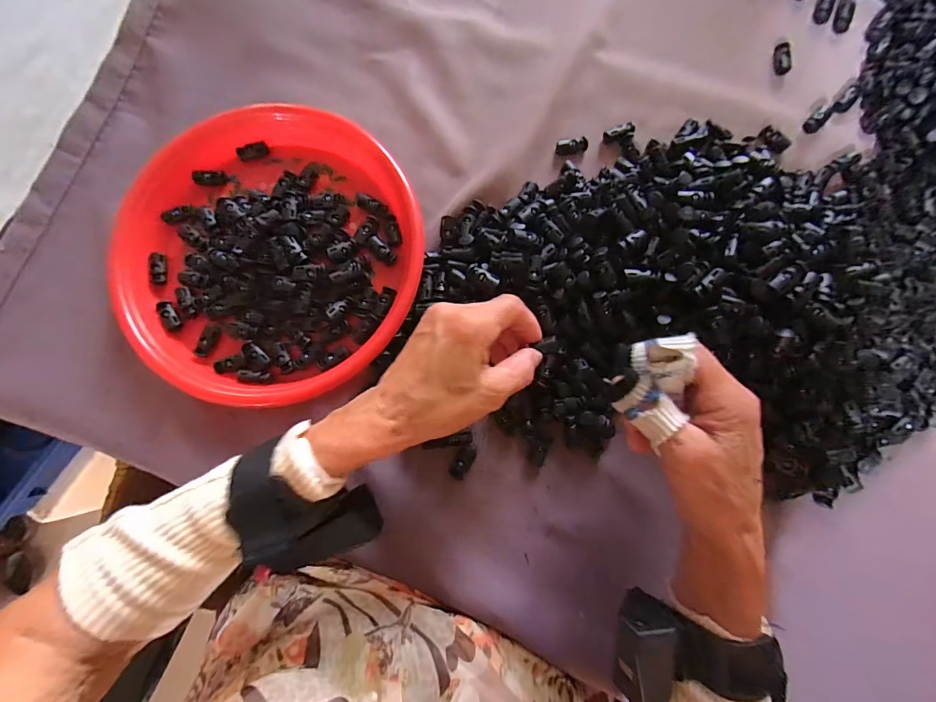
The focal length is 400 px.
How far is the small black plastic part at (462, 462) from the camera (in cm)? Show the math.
Opposite edges: (470, 446), (455, 479)
Physical span ≈ 3.0 cm
Apparent span = √((470 − 455)² + (479 − 446)²) = 36 px
Distance = focal length × physical span ÷ apparent span = 400 × 3.0 ÷ 36 = 33.3 cm
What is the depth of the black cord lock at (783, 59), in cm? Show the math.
Opposite edges: (782, 42), (782, 76)
Physical span ≈ 3.2 cm
Apparent span = 76 − 42 = 34 px
Distance = focal length × physical span ÷ apparent span = 400 × 3.2 ÷ 34 = 37.6 cm
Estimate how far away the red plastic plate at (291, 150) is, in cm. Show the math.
Opposite edges: (108, 255), (424, 255)
Physical span ≈ 27.2 cm
Apparent span = 424 − 108 = 316 px
Distance = focal length × physical span ÷ apparent span = 400 × 27.2 ÷ 316 = 34.4 cm
